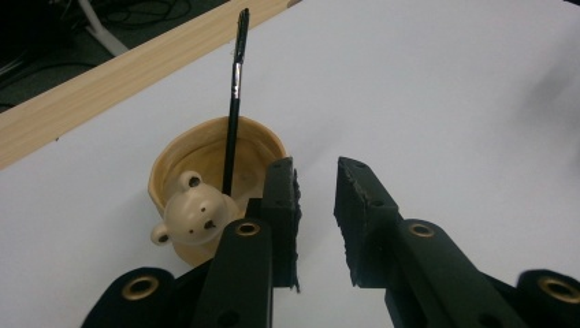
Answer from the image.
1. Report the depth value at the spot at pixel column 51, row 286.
20 centimetres
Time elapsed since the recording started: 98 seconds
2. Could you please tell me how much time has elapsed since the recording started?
98 seconds
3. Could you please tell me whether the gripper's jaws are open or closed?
The gripper's jaws are open, with a gap between them.
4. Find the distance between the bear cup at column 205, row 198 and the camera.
13 centimetres
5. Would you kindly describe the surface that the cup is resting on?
The cup is resting on a plain, pale surface with a light wooden strip along its edge.
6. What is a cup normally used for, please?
Holding drinks or small items
